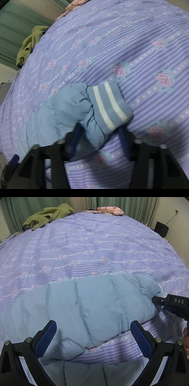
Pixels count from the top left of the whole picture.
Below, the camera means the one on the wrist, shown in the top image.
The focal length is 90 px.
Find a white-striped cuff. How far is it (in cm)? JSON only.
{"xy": [108, 104], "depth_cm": 10.2}
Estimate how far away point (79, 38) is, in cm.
18.2
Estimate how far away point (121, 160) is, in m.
0.087
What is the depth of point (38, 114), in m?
0.143
